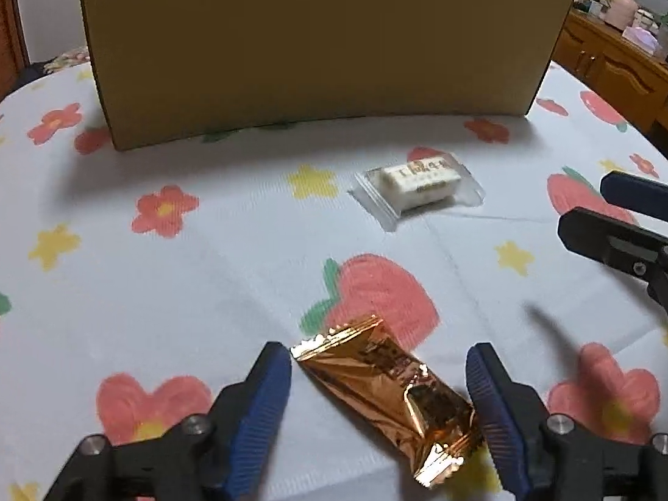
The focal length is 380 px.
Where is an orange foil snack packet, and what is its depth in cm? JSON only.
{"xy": [395, 395], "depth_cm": 11.1}
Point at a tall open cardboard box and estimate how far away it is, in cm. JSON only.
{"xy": [319, 39], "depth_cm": 17.5}
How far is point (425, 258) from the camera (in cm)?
16.4
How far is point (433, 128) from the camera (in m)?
0.237
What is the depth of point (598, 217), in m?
0.124
